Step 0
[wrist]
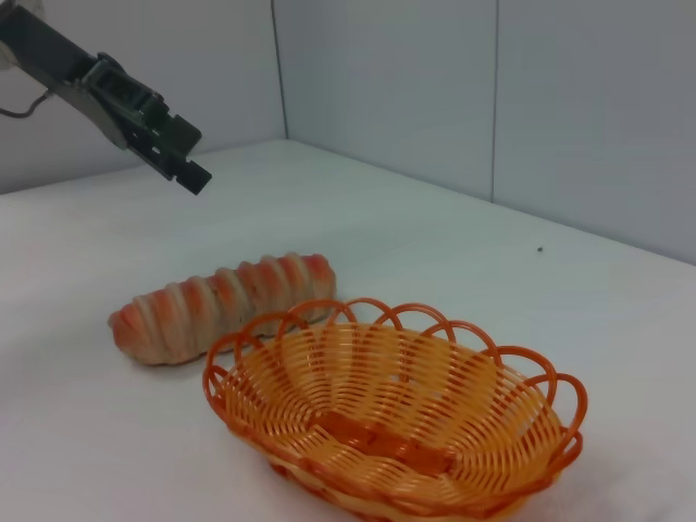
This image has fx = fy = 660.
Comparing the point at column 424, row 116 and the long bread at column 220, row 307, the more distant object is the point at column 424, row 116.
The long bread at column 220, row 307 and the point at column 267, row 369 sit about 6.5 centimeters from each other.
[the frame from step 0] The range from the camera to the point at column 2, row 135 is 77.9 centimeters.
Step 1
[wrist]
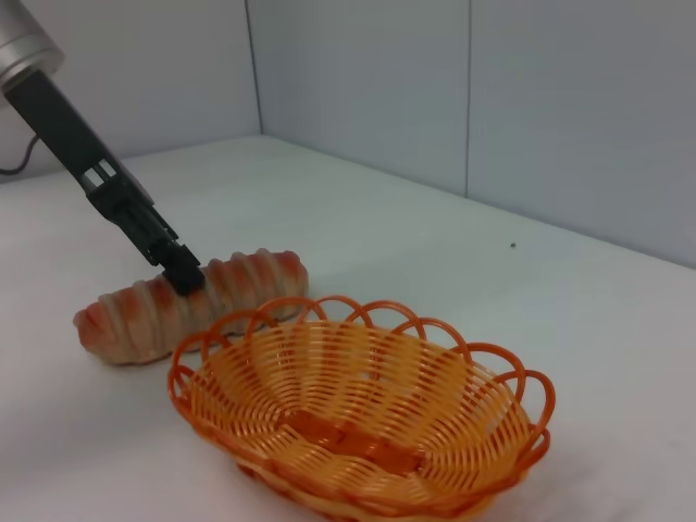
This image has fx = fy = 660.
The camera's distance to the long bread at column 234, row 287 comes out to 41.2 centimeters.
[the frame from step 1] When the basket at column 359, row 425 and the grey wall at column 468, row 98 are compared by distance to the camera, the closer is the basket.
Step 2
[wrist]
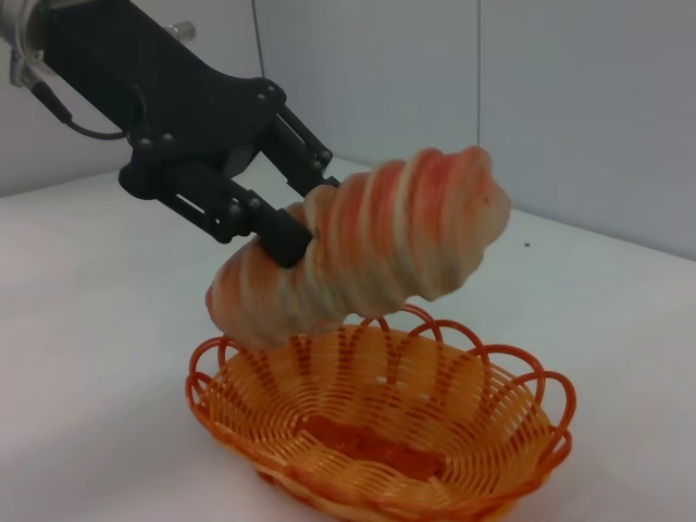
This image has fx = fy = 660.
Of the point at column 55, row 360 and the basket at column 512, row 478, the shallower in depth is the basket at column 512, row 478.
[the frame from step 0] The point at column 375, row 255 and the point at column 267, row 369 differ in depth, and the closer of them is the point at column 267, row 369.
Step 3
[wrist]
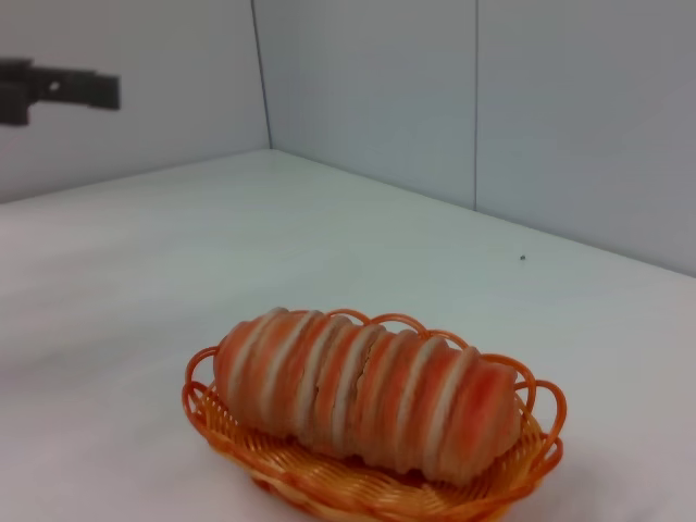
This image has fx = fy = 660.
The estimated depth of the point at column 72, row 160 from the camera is 83.3 centimeters.
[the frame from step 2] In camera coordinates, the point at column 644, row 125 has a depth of 48.3 centimeters.
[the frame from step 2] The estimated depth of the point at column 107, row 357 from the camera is 42.0 centimeters.
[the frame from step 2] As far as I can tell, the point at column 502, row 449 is 29.3 centimeters from the camera.
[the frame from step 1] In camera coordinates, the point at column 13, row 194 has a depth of 74.8 centimeters.
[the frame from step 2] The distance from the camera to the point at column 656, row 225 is 49.9 centimeters.
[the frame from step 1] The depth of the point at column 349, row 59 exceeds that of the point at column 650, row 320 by 34.2 centimeters.
